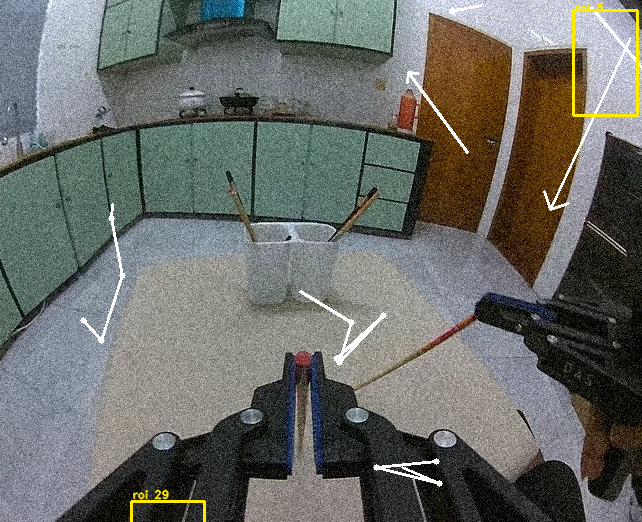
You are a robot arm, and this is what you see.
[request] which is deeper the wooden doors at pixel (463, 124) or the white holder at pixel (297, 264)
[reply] The wooden doors
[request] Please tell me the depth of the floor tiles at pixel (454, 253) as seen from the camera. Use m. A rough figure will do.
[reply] 2.1 m
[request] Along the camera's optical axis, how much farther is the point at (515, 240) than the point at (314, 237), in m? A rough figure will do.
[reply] 1.8 m
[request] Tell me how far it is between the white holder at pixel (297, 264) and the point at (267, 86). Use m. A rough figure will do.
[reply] 2.2 m
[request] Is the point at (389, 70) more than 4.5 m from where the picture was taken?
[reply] Nope
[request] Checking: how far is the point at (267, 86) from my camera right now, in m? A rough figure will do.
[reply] 2.0 m
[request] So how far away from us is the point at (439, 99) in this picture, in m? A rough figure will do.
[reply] 2.0 m
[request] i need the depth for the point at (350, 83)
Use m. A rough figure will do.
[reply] 2.0 m
